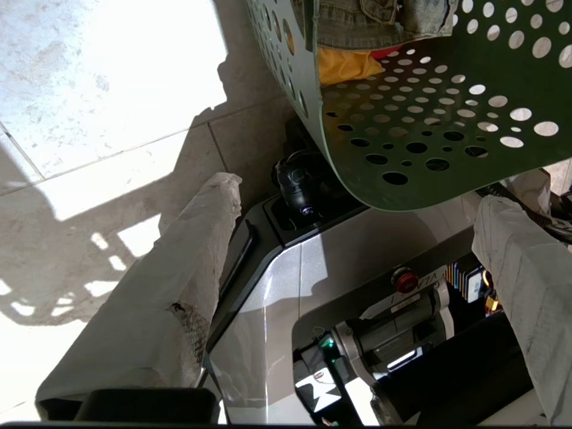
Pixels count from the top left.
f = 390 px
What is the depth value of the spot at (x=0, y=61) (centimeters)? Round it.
The camera is 46 centimeters from the spot at (x=0, y=61).

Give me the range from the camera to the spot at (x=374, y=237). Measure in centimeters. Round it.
About 38 centimeters from the camera.

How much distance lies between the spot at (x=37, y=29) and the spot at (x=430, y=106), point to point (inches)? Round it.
17 inches

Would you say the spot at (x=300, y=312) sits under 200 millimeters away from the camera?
No.

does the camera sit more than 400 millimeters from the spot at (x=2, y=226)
Yes.

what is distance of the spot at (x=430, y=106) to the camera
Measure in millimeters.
About 390 millimeters from the camera.

